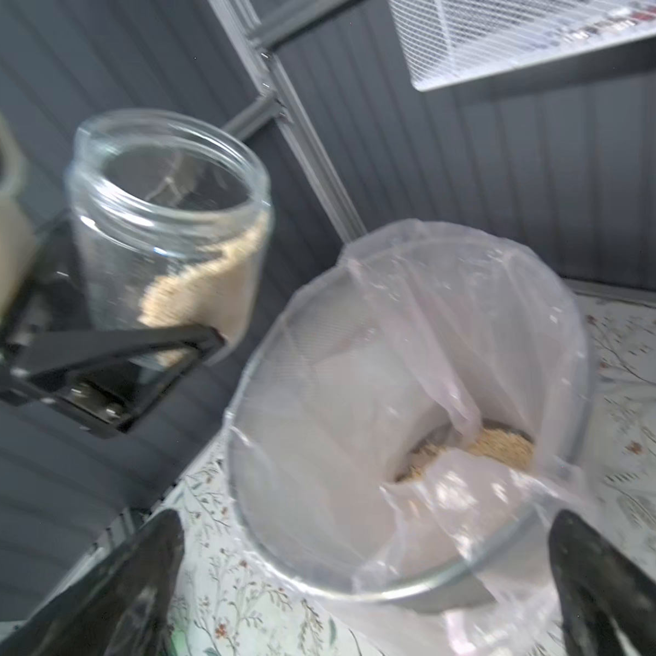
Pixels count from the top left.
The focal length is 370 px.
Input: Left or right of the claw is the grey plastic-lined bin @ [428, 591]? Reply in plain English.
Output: Aligning the TCP with the grey plastic-lined bin @ [428, 591] requires a shift to the right.
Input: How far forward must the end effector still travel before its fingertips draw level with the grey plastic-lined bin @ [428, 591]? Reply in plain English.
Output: The forward distance from the fingertips along the tool axis to the grey plastic-lined bin @ [428, 591] is 3.4 centimetres.
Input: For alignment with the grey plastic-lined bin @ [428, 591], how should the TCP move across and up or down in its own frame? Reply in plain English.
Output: In the gripper frame, pointing the fingers straight at the grey plastic-lined bin @ [428, 591] calls for a shift of 2.5 centimetres right and 8.5 centimetres down.
